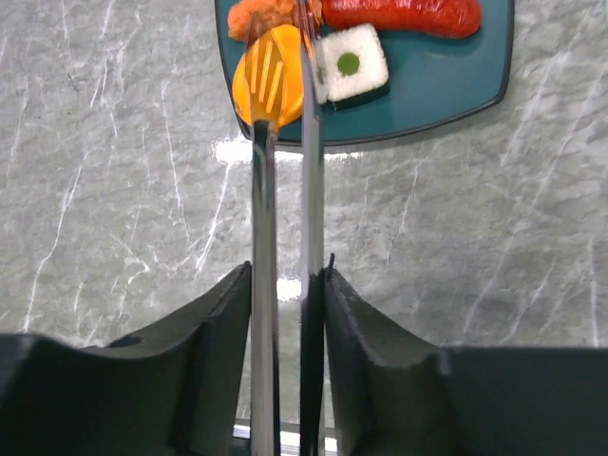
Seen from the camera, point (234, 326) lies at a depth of 11 centimetres.
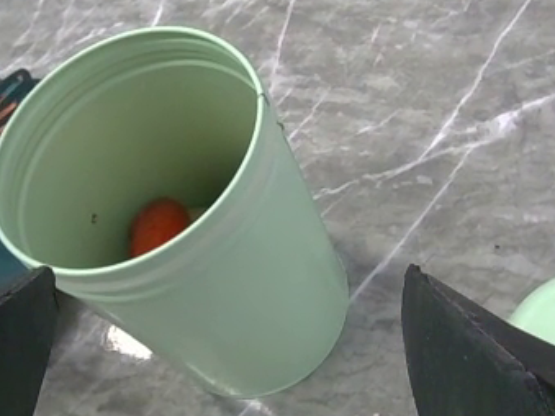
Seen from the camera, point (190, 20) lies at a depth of 48 centimetres.
